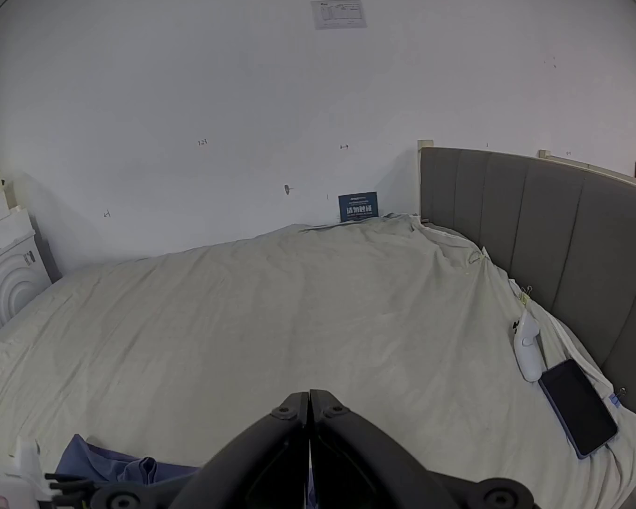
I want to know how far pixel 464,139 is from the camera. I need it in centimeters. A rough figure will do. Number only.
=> 111
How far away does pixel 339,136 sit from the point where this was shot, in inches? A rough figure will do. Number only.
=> 43
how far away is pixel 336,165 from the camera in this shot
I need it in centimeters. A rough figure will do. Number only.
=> 114
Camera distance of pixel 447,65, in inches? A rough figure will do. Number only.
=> 38
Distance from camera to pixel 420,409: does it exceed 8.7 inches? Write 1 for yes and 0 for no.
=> 1
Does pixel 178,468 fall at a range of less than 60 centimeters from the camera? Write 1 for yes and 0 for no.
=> 1
